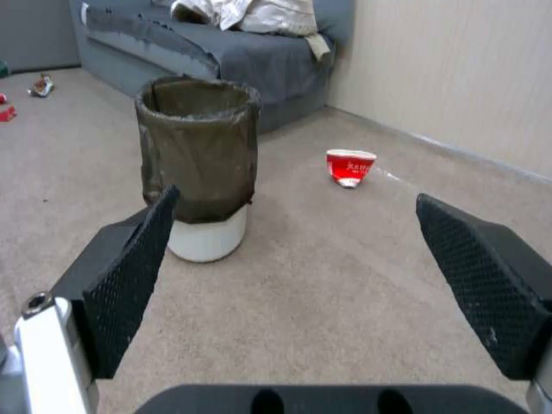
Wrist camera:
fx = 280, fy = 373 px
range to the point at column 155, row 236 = 9.5 cm
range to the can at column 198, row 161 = 51.9 cm
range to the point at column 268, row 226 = 74.3 cm
